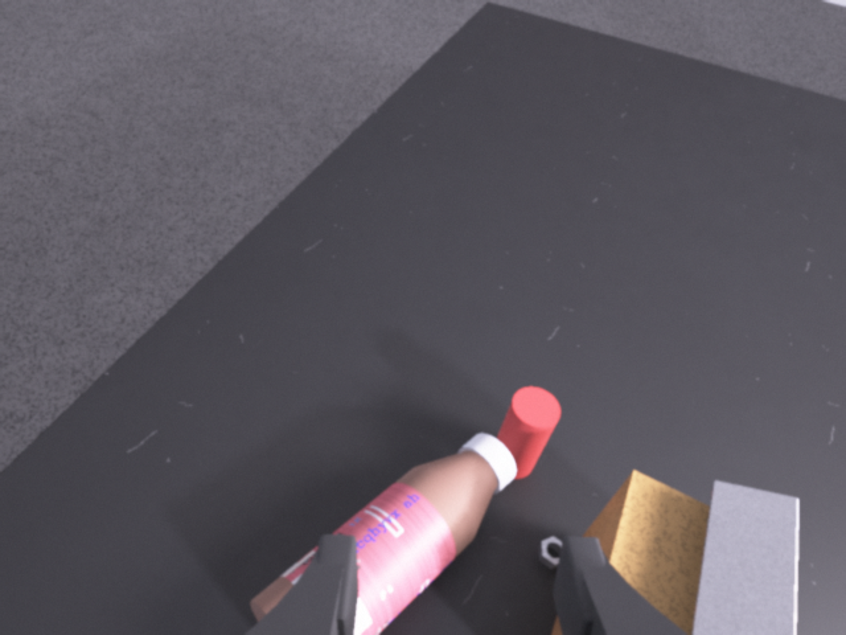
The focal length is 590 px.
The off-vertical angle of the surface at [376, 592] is 54°.
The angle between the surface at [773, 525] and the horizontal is 23°.
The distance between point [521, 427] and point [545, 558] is 3 inches.
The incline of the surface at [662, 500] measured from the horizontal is 0°.
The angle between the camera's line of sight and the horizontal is 46°.
